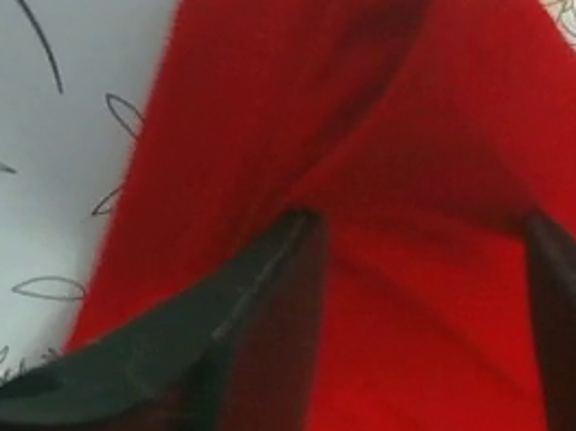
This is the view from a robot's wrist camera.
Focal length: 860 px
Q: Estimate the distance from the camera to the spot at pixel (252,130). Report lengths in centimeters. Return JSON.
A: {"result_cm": 13.7}
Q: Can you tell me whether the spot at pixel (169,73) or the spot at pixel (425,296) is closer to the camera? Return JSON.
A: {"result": "spot at pixel (169,73)"}
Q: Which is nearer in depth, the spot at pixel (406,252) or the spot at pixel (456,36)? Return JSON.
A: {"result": "spot at pixel (456,36)"}
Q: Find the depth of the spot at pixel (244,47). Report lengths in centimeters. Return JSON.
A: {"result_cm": 13.1}
